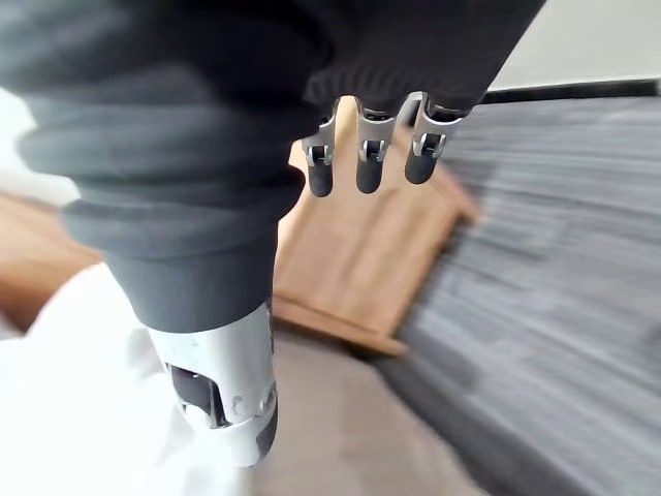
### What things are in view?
Robot fingers, wooden furniture, grey floor, white material

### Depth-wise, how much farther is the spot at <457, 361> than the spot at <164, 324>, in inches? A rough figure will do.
approximately 22 in

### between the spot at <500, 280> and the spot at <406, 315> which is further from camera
the spot at <406, 315>

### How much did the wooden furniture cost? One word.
Unknown

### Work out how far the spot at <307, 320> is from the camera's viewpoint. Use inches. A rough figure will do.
approximately 25 in

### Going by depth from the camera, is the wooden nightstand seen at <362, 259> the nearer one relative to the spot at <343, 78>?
no

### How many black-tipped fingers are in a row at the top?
Three fingers

